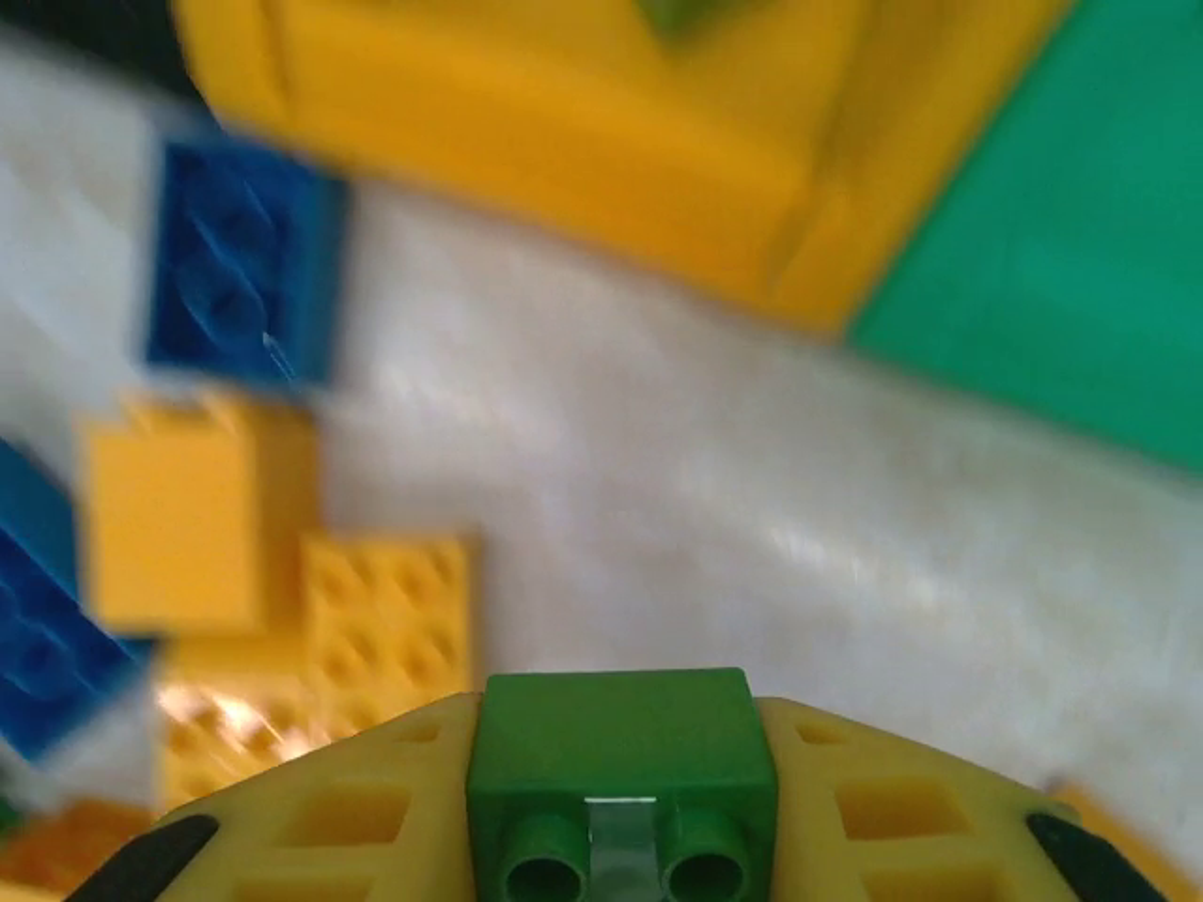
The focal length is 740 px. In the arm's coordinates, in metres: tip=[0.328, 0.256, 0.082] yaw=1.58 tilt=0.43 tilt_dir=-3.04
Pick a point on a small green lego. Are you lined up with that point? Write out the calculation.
Small green lego: pixel (621, 762)
Spot straight below the gripper: (606, 738)
Gap right in the picture ≈ 0.002 m
Gap up in the picture ≈ 0.005 m, ignoring height (the point only appears below the landing spot because of the viewpoint)
Picture right, in the arm's axes = (cos(yaw), sin(yaw)) = (cos(1.58), sin(1.58)) = (-0.009, 1.000)
Picture up, in the arm's axes = (-sin(yaw), cos(yaw)) = (-1.000, -0.009)
Move = gap right × picture right + gap up × picture up = 0.002 × (-0.009, 1.000) + 0.005 × (-1.000, -0.009) = (-0.005, 0.002) m
New position = tip + move = (0.328, 0.256) + (-0.005, 0.002) = (0.323, 0.258) m
Length of the move = √((-0.005)² + 0.002²) = 0.005 m
Lined up (within 0.02 m)? 0.005 < 0.02, so yes
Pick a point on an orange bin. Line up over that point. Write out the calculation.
Orange bin: pixel (564, 132)
Spot straight below the gripper: (606, 738)
Gap right in the picture ≈ -0.007 m
Gap up in the picture ≈ 0.087 m
Picture right, in the arm's axes = (cos(yaw), sin(yaw)) = (cos(1.58), sin(1.58)) = (-0.009, 1.000)
Picture up, in the arm's axes = (-sin(yaw), cos(yaw)) = (-1.000, -0.009)
Move = gap right × picture right + gap up × picture up = -0.007 × (-0.009, 1.000) + 0.087 × (-1.000, -0.009) = (-0.087, -0.008) m
New position = tip + move = (0.328, 0.256) + (-0.087, -0.008) = (0.241, 0.248) m
Length of the move = √((-0.087)² + (-0.008)²) = 0.087 m
Already lined up (within 0.02 m)? 0.087 ≥ 0.02, so no
